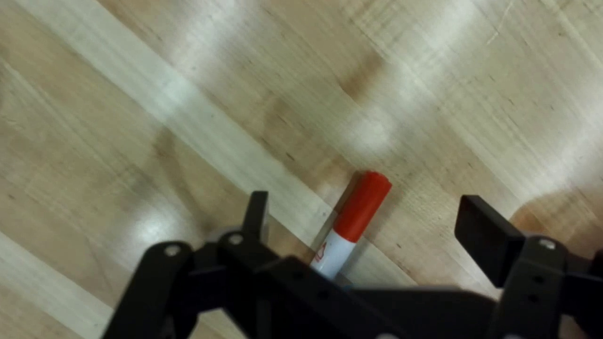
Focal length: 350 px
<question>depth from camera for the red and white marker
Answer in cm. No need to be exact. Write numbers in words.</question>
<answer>Nineteen centimetres</answer>
